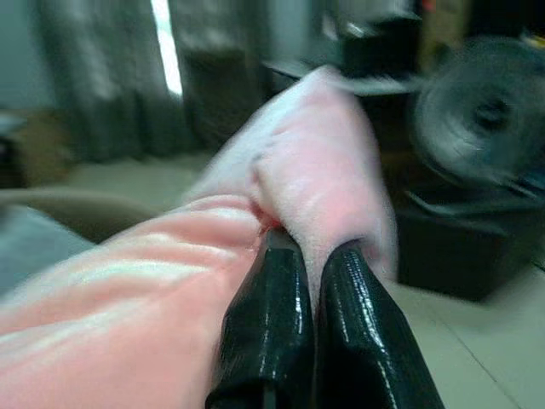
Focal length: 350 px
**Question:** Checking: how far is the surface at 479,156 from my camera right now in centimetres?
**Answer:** 106.4

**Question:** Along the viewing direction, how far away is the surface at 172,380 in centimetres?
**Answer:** 7.0

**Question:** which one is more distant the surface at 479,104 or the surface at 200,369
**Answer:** surface at 479,104

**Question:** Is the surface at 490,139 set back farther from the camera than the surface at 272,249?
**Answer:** Yes

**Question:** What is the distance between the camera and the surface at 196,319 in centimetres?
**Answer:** 8.2

